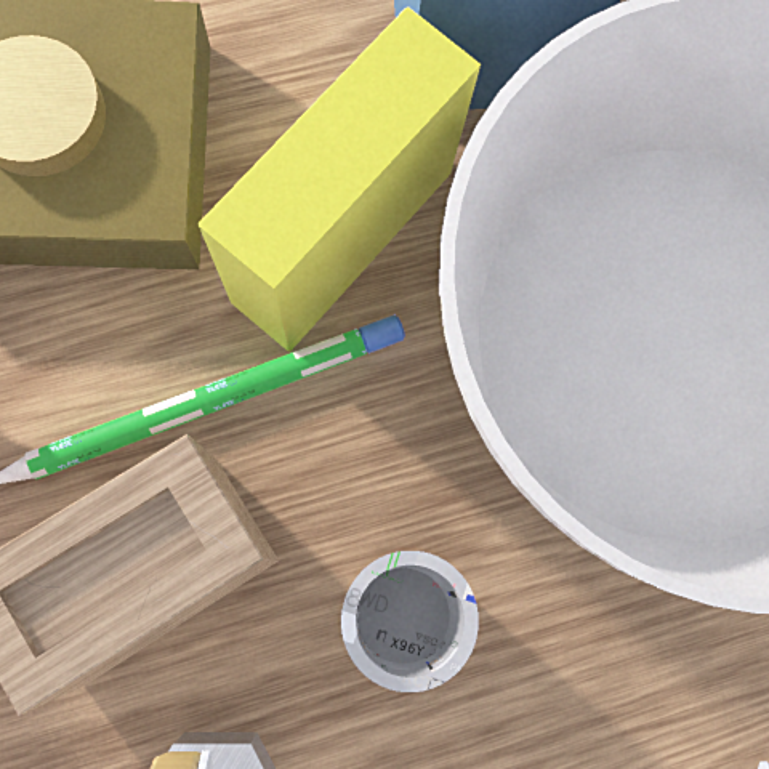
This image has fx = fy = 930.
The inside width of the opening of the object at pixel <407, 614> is 3.1 centimeters.
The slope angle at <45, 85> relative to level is 0 degrees.
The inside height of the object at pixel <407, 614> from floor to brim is 3.0 centimeters.
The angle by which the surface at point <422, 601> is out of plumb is 90 degrees.
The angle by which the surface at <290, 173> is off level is 0 degrees.
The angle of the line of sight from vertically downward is 11 degrees.
